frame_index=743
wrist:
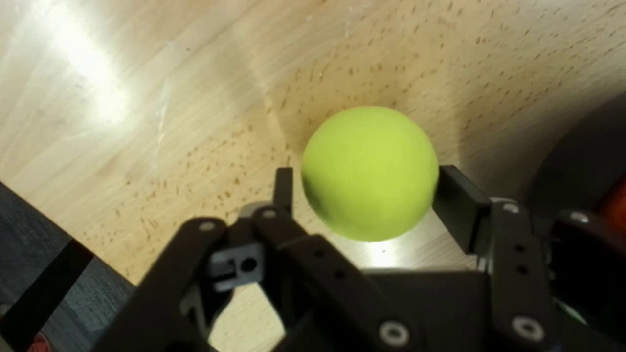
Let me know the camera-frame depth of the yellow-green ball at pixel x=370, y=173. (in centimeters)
13.5 cm.
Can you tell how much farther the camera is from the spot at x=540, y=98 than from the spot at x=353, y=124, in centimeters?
4.0 cm.
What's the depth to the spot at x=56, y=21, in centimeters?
14.9 cm.
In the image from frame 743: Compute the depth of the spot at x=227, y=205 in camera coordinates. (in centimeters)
19.1 cm.
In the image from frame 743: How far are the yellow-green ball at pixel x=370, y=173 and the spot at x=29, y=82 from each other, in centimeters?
15.4 cm.
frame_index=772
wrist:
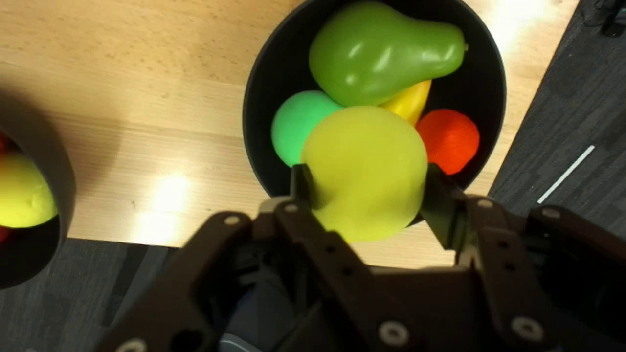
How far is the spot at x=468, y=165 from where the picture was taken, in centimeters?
25.7 cm.
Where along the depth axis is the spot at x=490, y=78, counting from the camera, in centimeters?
22.8 cm.
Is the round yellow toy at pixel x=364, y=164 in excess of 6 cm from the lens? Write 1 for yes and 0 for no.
1
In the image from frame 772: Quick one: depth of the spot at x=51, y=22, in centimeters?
25.0 cm.
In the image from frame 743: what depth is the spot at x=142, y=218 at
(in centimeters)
19.0 cm.
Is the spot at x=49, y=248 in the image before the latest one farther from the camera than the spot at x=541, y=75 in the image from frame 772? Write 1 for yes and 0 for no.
1
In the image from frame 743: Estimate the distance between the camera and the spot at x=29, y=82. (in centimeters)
15.8 cm.
